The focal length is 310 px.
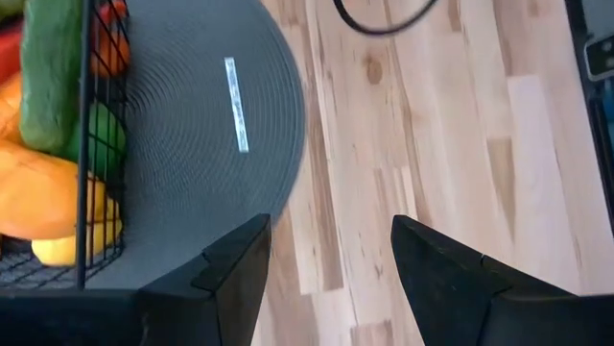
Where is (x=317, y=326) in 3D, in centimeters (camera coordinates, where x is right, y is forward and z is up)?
(0.8, 30.2, -14.6)

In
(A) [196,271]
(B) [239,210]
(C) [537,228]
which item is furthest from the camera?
(C) [537,228]

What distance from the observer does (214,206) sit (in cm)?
30.1

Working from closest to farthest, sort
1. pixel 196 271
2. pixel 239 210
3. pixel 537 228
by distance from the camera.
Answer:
pixel 196 271 < pixel 239 210 < pixel 537 228

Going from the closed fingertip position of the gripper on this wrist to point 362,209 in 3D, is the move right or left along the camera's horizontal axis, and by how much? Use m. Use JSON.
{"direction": "right", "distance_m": 0.044}

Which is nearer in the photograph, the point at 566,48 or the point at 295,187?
the point at 295,187

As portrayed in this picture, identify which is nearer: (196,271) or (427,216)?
(196,271)

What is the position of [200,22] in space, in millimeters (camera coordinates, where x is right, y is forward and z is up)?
(-111, 315, 156)

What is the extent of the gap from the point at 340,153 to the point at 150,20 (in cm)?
23.4

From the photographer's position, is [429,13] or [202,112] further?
[429,13]

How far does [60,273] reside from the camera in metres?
0.279

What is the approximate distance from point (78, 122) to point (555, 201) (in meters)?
0.471

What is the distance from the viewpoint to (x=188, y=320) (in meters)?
0.047

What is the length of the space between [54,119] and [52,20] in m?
0.067

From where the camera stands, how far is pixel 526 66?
1.152 feet

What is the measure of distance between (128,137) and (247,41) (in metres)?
0.151

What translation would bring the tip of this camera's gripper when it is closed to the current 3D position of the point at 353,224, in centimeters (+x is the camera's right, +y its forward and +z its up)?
(3.5, 20.5, -3.0)

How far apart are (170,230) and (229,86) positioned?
15.2cm

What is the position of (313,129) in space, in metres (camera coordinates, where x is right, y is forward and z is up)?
(0.004, 0.319, 0.048)

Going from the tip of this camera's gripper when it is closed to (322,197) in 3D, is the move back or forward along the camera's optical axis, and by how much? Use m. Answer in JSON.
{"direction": "forward", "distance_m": 0.204}

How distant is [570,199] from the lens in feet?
1.123

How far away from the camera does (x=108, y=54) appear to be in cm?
24.7

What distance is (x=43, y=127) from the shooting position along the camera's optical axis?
22.3 centimetres

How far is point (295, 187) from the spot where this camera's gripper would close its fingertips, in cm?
20.4

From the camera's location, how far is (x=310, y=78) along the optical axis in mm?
324

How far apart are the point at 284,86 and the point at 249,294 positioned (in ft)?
0.881

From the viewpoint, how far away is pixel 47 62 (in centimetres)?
21.5
